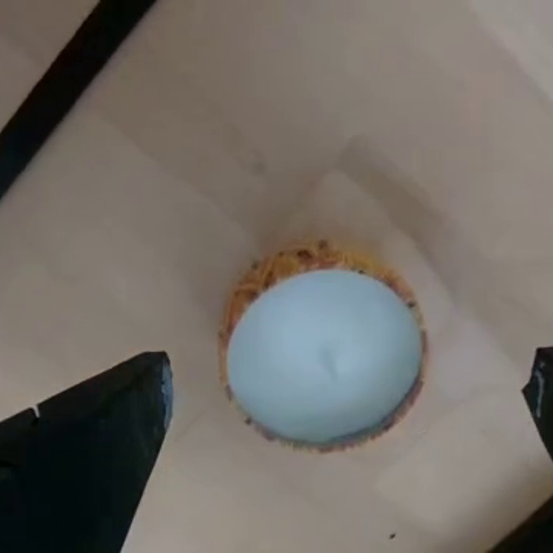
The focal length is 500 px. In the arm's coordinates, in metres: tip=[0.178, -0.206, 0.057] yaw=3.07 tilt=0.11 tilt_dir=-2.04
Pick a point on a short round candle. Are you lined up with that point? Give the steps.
Short round candle: at (324, 357)
Going straight down, the gripper lands at: (334, 321)
Error right in the image ≈ -0.003 m
Error up in the image ≈ -0.011 m
Image right, in the arm's axes = (cos(yaw), sin(yaw)) = (cos(3.07), sin(3.07)) = (-0.997, 0.072)
Image up, in the arm's axes = (-sin(yaw), cos(yaw)) = (-0.072, -0.997)
Move = error right × image right + error up × image up = -0.003 × (-0.997, 0.072) + (-0.011) × (-0.072, -0.997) = (0.004, 0.011) m
Target = tip + move = (0.178, -0.206) + (0.004, 0.011) = (0.182, -0.195) m
Length of the move = √(0.004² + 0.011²) = 0.012 m
Lined up (within 0.02 m)? 0.012 < 0.02, so yes
